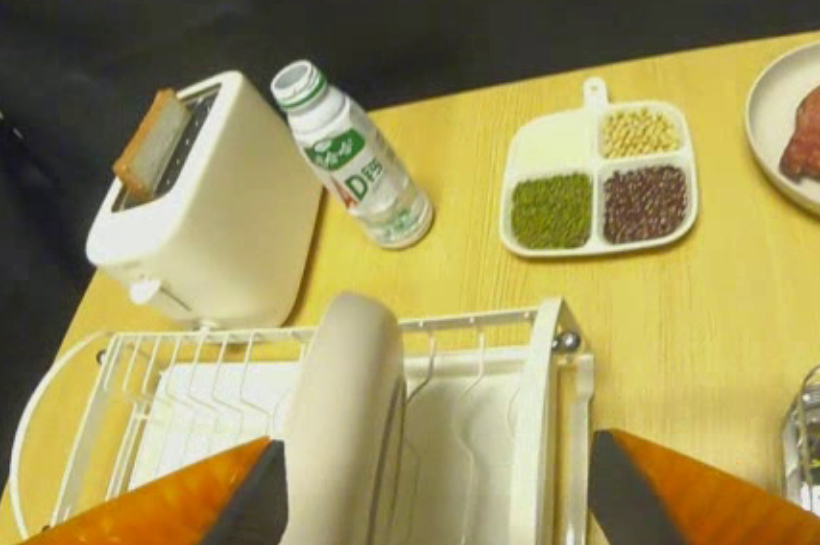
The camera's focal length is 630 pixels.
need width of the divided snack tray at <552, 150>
6.3 inches or so.
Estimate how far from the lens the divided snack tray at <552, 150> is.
Roughly 21.2 inches.
